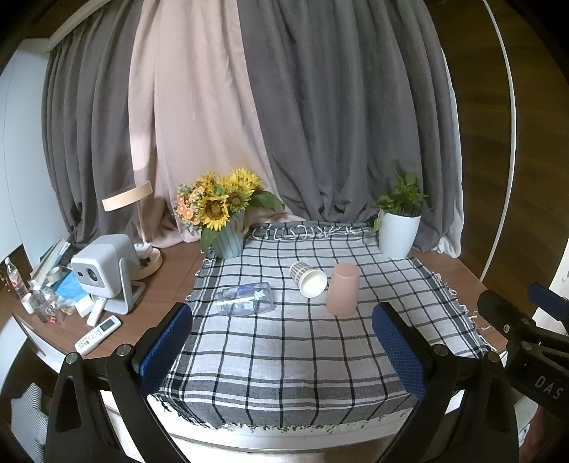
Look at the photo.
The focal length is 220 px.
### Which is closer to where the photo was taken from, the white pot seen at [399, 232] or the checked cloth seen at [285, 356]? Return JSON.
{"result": "checked cloth"}

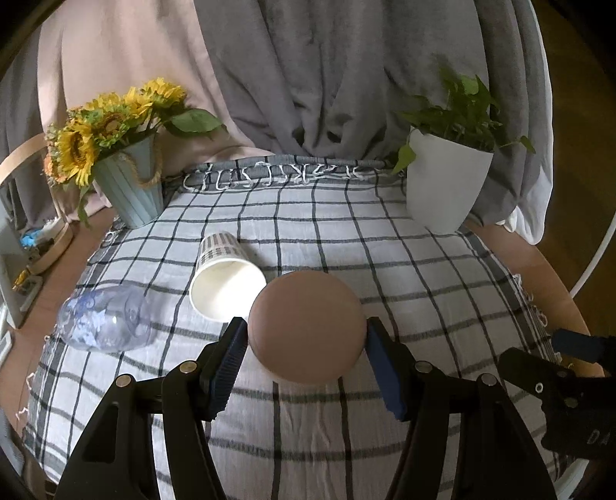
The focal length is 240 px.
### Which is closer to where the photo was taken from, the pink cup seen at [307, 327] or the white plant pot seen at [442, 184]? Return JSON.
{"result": "pink cup"}

